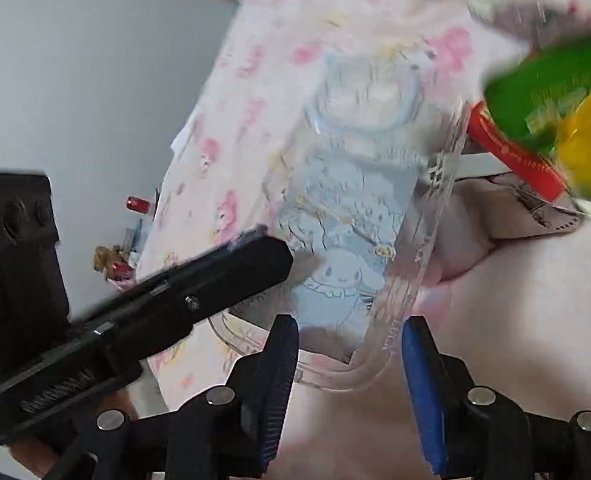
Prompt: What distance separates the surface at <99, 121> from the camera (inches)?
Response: Approximately 71.3 in.

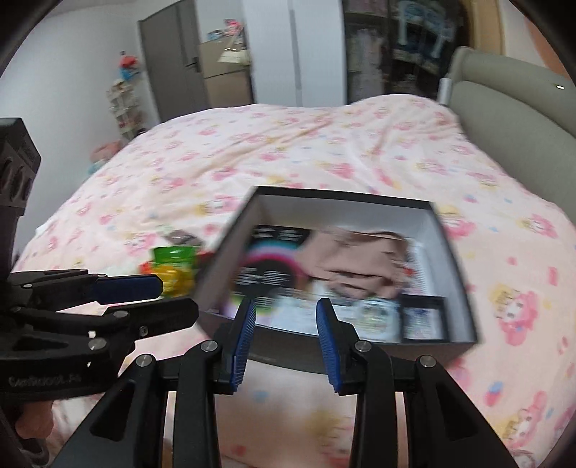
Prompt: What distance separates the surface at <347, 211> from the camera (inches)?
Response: Approximately 13.5 in.

